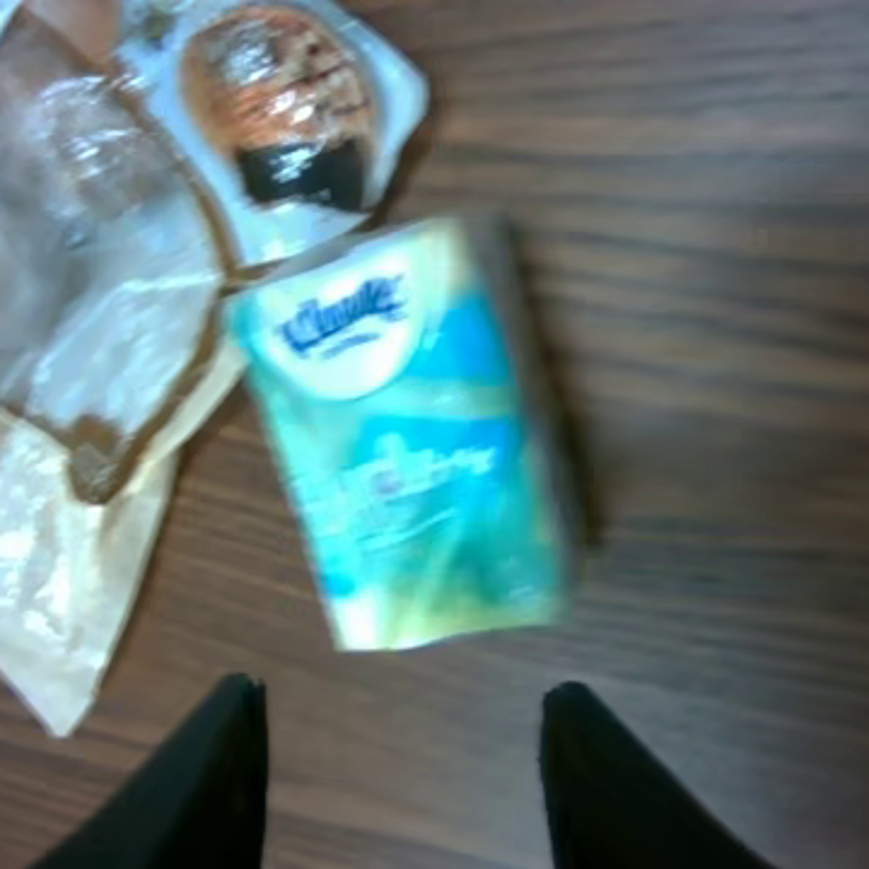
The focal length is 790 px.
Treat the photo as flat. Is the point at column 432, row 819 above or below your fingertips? below
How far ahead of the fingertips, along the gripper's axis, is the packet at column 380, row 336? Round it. ~0.06 m
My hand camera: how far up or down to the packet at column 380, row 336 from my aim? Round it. 0.03 m up
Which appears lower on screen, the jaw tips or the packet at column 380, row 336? the jaw tips
